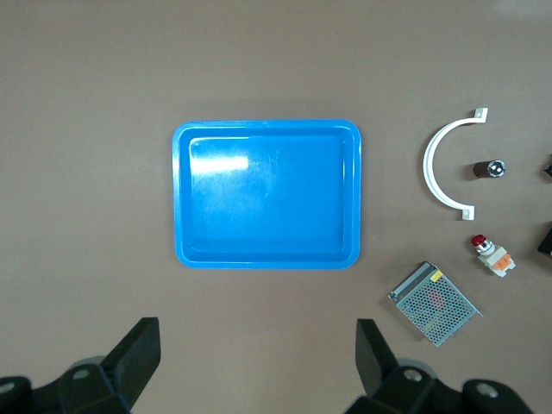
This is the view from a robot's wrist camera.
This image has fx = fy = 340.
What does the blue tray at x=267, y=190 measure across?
roughly 12.9 inches

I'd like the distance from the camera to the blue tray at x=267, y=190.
roughly 24.4 inches

